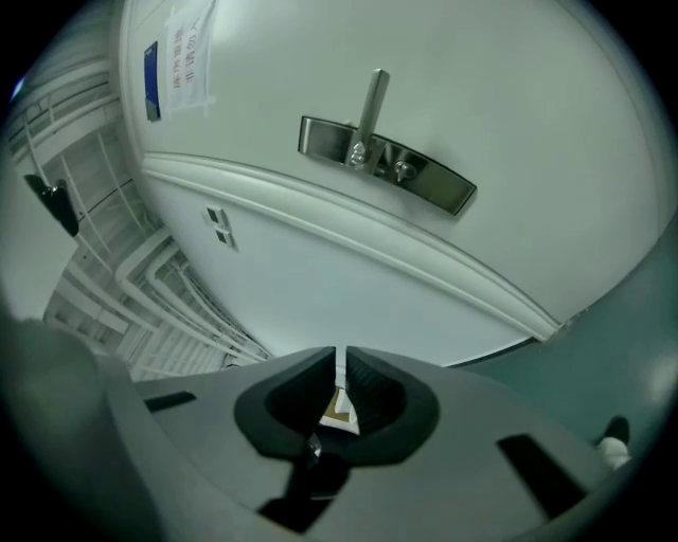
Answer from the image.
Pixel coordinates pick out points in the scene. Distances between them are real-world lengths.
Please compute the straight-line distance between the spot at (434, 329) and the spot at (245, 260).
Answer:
87.8 centimetres
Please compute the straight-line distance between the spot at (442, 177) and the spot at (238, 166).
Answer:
46.4 centimetres
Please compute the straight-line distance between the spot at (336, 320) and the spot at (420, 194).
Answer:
68.1 centimetres
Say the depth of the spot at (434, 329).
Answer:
58.1 centimetres
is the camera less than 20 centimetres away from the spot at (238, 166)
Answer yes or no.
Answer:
No
